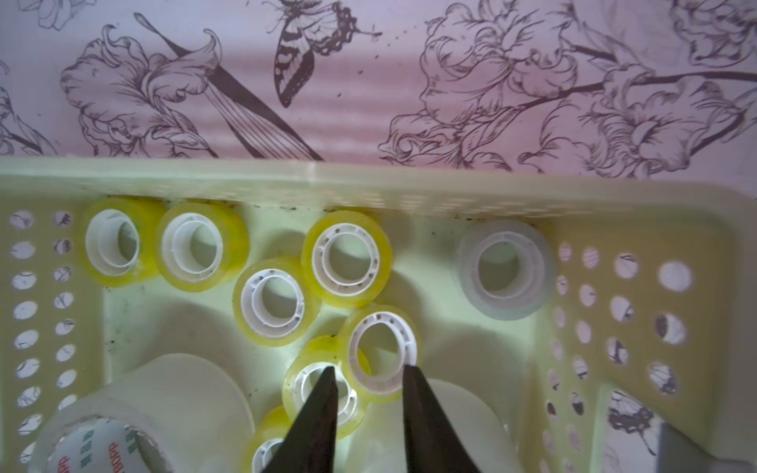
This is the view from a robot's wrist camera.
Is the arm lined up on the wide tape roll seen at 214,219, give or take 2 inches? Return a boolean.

false

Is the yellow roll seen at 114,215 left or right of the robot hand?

left

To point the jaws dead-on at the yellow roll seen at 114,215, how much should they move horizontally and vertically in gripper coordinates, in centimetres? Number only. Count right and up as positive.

-15.3, 2.6

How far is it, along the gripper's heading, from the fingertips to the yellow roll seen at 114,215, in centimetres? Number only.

8.1

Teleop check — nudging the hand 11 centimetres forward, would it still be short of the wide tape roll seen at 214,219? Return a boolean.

false

